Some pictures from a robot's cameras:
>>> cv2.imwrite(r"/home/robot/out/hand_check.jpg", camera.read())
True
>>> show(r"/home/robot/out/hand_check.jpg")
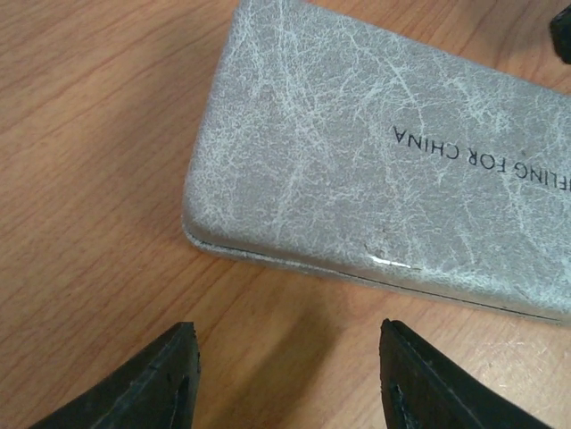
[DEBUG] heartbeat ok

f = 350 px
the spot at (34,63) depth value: 0.104 m
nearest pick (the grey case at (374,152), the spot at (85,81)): The grey case at (374,152)
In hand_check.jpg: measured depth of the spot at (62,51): 0.106 m
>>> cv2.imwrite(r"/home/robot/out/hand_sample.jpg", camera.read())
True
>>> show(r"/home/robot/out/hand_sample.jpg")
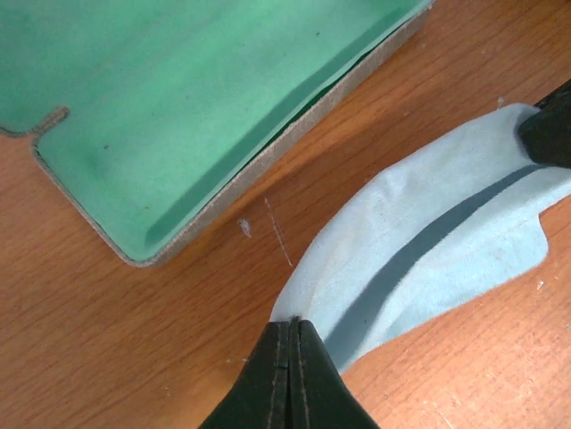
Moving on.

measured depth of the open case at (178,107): 0.146 m
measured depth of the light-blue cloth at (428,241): 0.124 m
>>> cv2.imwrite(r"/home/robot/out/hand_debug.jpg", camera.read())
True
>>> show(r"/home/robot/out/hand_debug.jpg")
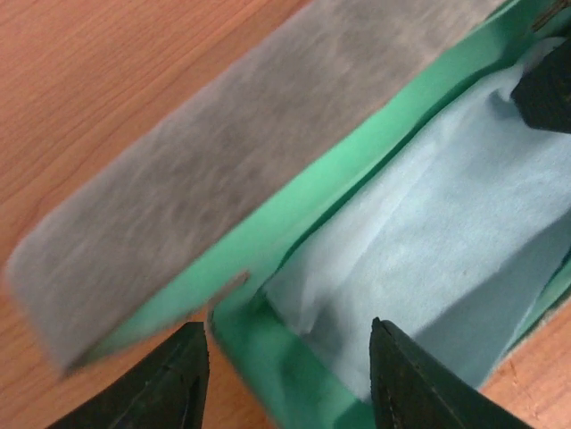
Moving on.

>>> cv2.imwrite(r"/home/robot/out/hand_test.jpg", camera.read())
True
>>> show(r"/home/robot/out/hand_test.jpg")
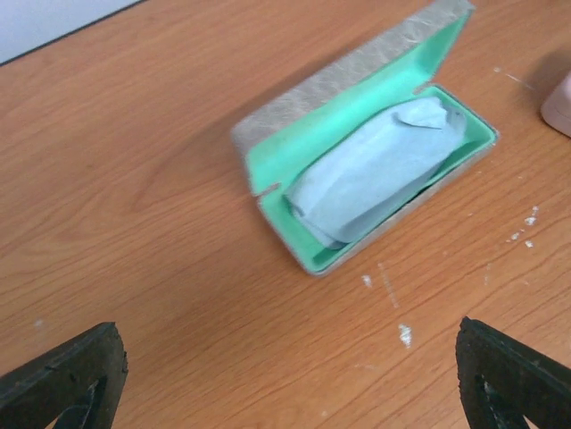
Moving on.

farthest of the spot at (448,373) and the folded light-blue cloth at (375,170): The folded light-blue cloth at (375,170)
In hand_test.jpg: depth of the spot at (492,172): 0.242 m
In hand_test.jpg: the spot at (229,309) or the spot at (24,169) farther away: The spot at (24,169)
